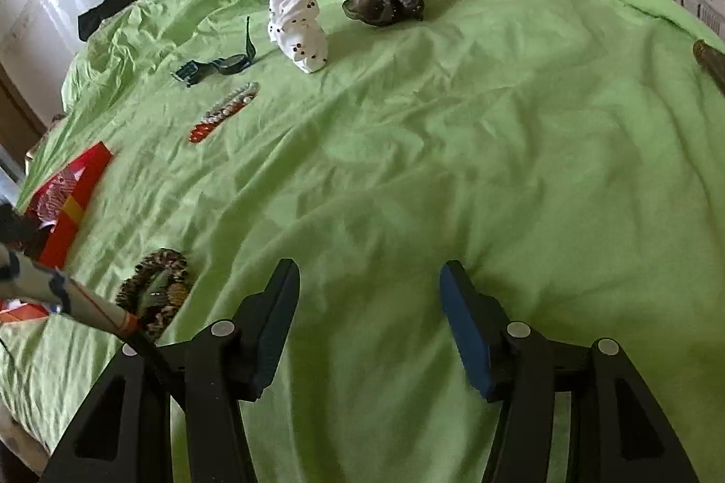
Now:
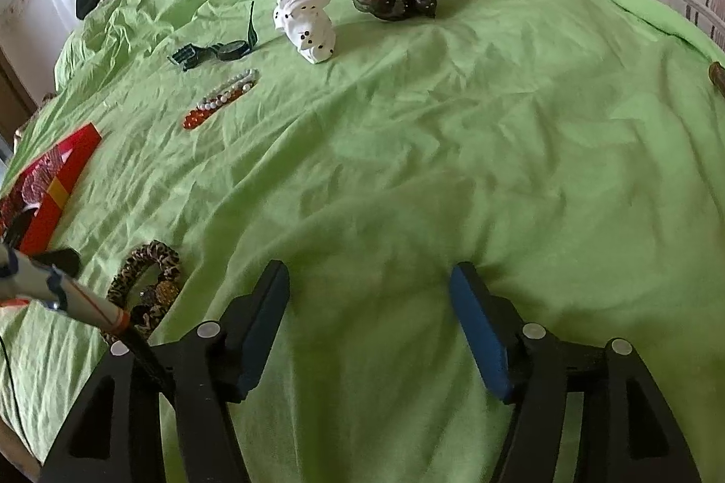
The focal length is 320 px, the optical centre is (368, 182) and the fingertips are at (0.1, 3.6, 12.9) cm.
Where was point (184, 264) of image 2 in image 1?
[192, 267]
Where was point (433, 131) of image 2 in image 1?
[419, 130]
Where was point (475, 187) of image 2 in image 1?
[456, 181]
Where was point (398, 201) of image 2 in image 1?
[384, 197]
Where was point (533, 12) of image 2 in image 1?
[517, 7]
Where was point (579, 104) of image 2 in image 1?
[560, 94]
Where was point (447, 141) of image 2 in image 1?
[432, 139]
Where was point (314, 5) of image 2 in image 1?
[304, 18]
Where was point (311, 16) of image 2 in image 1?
[302, 28]
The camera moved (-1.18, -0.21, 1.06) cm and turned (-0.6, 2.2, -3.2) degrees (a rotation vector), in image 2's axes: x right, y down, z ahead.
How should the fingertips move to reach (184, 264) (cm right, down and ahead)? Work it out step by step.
Same point in image 1: (192, 267)
Lens distortion: large, but it has little effect on this depth
With the camera's turn undone = (192, 267) rotated by (0.6, -2.2, 3.2) degrees = (172, 255)
Disparity in x = 172 − 184 = -12 px
Pixels from centre = 172 − 368 = -196 px
Depth = (focal length × move right − pixels from centre × move ahead) / disparity = (320 × (-1.18) − (-196) × 1.06) / (-12) = (-377.6 − (-207.76)) / (-12) = -169.84 / (-12) = 14.2 cm
Right of the camera ≈ -9.6 cm
Down from the camera ≈ 4.3 cm
Offset = (right, down, depth) − fingertips = (-9.6, 4.3, 14.2) − (0.1, 3.6, 12.9) = (-9.7, 0.7, 1.3) cm
If I closed now, would that point be between the fingertips? no
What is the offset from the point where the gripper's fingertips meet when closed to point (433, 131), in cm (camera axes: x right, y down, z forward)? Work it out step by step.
Same point in image 1: (419, 130)
Lens distortion: small
With the camera's turn undone = (419, 130) rotated by (0.6, -2.2, 3.2) degrees = (409, 129)
Disparity in x = 409 − 433 = -24 px
Pixels from centre = 409 − 368 = 41 px
Depth = (focal length × move right − pixels from centre × move ahead) / disparity = (320 × (-1.18) − 41 × 1.06) / (-24) = (-377.6 − 43.46) / (-24) = -421.06 / (-24) = 17.5 cm
Right of the camera ≈ 3.7 cm
Down from the camera ≈ -2.9 cm
Offset = (right, down, depth) − fingertips = (3.7, -2.9, 17.5) − (0.1, 3.6, 12.9) = (3.6, -6.5, 4.6) cm
If I closed now, would that point be between the fingertips? no
